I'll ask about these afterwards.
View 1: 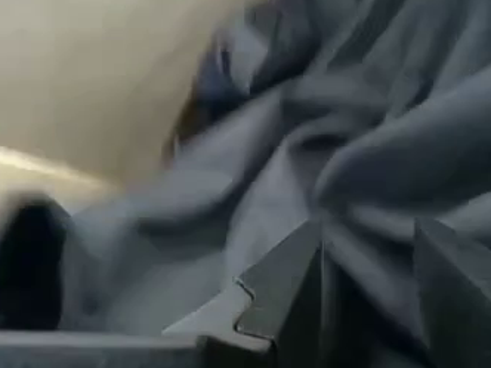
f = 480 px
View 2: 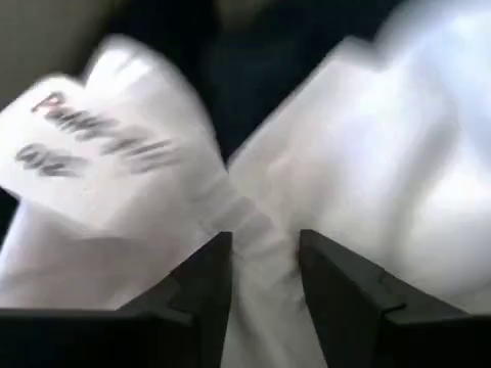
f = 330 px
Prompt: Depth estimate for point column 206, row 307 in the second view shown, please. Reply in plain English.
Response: The camera sees point column 206, row 307 in the second view shown at a depth of 0.064 meters.

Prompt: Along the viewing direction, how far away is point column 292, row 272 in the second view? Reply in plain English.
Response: The range from the camera to point column 292, row 272 in the second view is 0.118 meters.

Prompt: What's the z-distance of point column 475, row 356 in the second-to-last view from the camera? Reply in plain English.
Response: The estimated depth of point column 475, row 356 in the second-to-last view from the camera is 0.070 meters.

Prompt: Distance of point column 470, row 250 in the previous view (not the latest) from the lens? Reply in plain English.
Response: Point column 470, row 250 in the previous view (not the latest) sits 0.080 meters from the camera.

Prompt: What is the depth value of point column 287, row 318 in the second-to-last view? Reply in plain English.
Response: Relative to the camera, point column 287, row 318 in the second-to-last view sits at a depth of 0.064 meters.

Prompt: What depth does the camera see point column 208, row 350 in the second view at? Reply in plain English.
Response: Point column 208, row 350 in the second view appears at a camera distance of 0.065 meters.

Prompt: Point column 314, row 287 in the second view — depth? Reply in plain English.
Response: Judging by eye, point column 314, row 287 in the second view is 0.090 meters from the camera.

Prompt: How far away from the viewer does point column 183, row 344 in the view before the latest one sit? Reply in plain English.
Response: Point column 183, row 344 in the view before the latest one appears at a camera distance of 0.037 meters.

